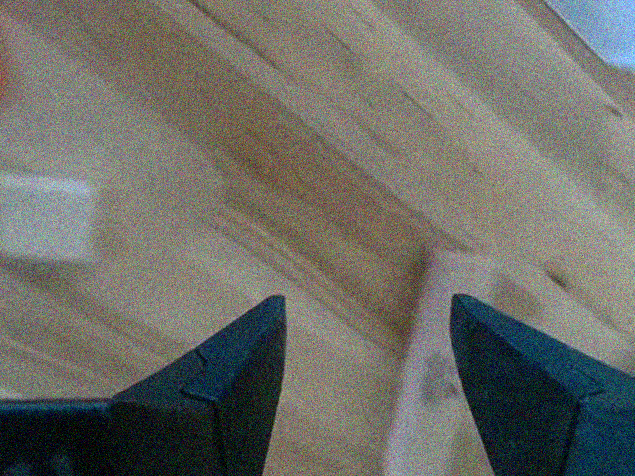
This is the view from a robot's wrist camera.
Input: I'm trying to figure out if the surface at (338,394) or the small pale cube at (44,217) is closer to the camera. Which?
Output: small pale cube at (44,217)
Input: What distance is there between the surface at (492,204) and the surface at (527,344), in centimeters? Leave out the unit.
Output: 14.7
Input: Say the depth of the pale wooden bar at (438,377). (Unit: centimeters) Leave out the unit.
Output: 20.7
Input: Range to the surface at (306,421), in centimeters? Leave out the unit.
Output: 21.3
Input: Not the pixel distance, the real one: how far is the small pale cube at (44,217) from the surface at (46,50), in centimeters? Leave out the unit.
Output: 6.4
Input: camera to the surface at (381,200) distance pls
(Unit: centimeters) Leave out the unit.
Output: 20.0
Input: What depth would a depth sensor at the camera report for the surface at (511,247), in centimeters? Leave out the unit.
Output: 21.6
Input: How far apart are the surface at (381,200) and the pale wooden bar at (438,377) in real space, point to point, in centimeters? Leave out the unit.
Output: 9.1
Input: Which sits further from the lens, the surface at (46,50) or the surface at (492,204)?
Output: surface at (492,204)
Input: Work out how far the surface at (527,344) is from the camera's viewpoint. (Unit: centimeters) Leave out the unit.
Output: 7.6
